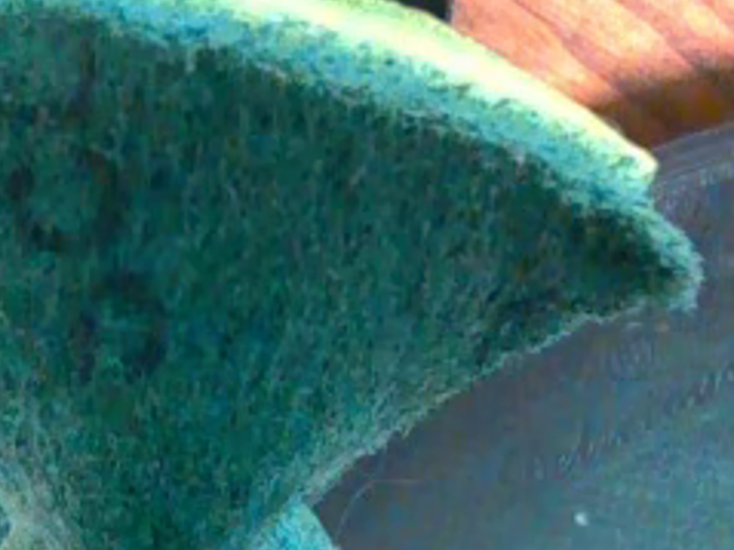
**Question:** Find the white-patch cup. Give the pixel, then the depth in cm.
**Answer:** not in view

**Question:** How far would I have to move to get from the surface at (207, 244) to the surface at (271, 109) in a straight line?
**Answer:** about 1.0 cm

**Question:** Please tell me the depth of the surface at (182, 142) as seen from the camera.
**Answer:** about 6.8 cm

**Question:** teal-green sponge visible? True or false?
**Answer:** true

